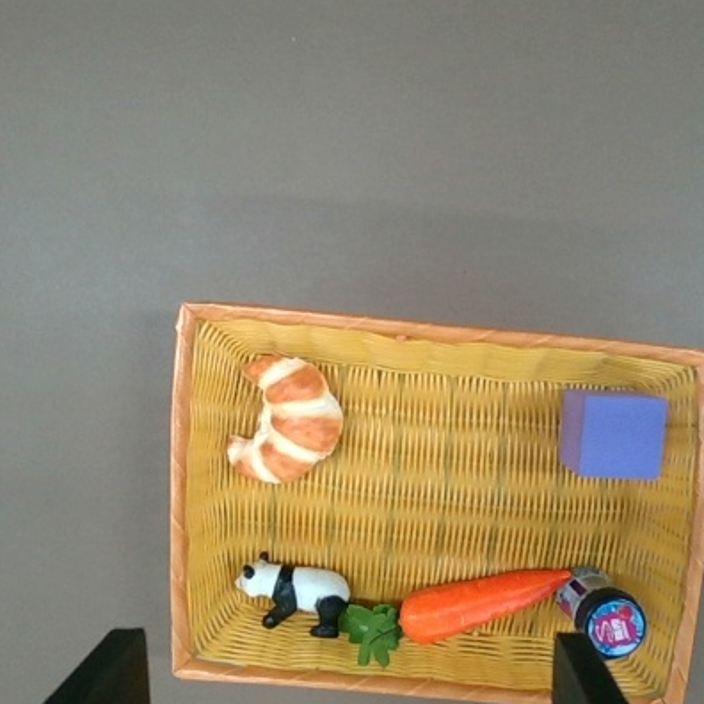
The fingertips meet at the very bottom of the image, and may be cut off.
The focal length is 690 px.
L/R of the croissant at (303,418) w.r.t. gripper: Left.
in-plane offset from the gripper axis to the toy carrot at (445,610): 2.0 inches right, 5.1 inches down.
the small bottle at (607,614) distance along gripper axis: 12.7 inches.
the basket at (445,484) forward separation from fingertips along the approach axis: 15.9 inches.
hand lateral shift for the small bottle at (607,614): 6.4 inches right.
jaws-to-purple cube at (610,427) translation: 6.6 inches right, 0.9 inches up, 13.4 inches forward.
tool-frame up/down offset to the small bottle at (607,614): 4.4 inches down.
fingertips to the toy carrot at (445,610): 15.7 inches.
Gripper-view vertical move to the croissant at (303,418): Up.
